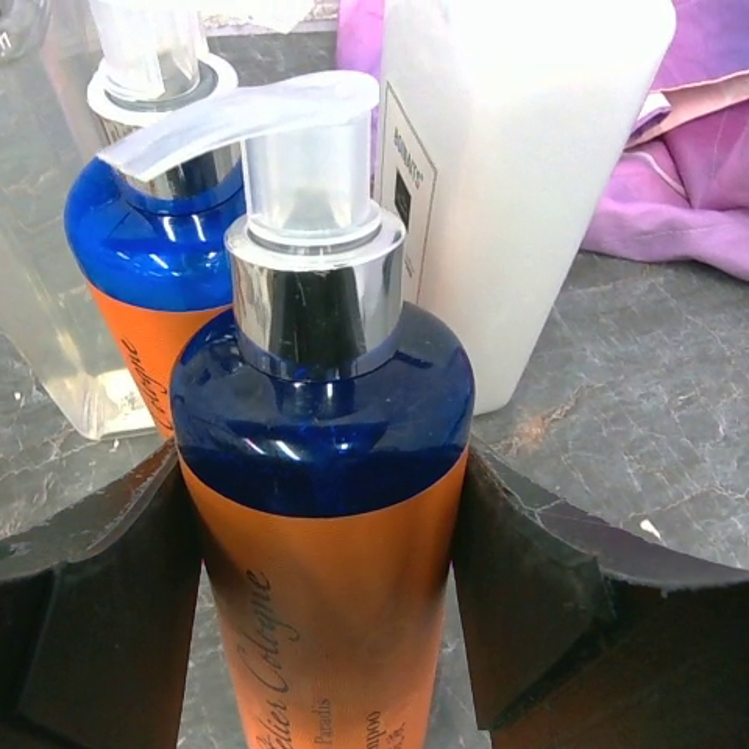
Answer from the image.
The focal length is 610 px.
Q1. Tell me whether the jaws would still fall short of the white bottle at (x=511, y=100) once pushed 0.032 metres along their axis. Yes or no?
A1. yes

Q2. Determine the left-right offset of the purple-pink cloth at (x=729, y=191) from the fingertips. A rough figure will do.
A2. right 0.18 metres

Q3. How far to go forward till I'm level with the purple-pink cloth at (x=729, y=191)? A rough figure will do.
A3. 0.16 metres

Q4. The white bottle at (x=511, y=100) sideways from the fingers: how far? A rough figure will do.
A4. right 0.04 metres

